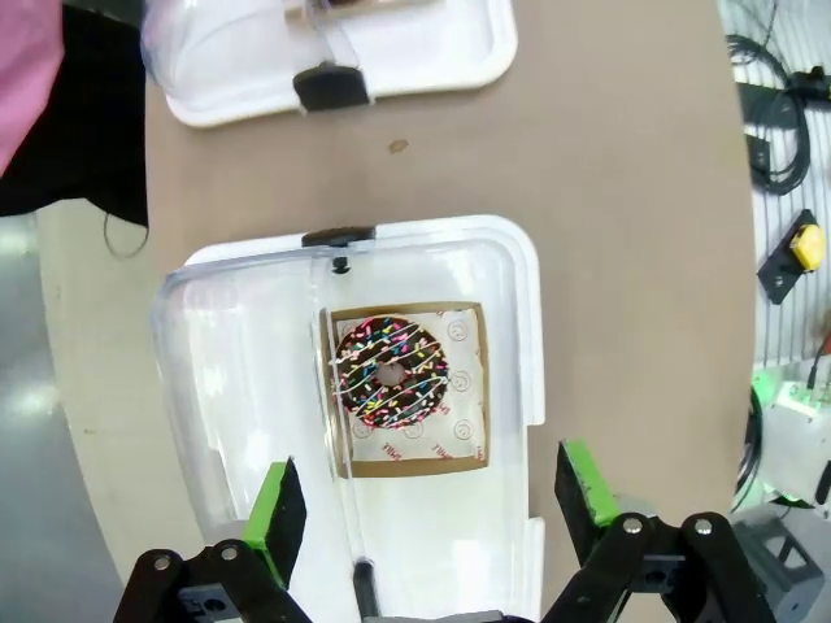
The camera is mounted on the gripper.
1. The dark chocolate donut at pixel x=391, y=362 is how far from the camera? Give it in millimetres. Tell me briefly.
363 millimetres from the camera.
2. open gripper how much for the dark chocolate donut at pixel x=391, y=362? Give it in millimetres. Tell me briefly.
Somewhere near 86 millimetres.
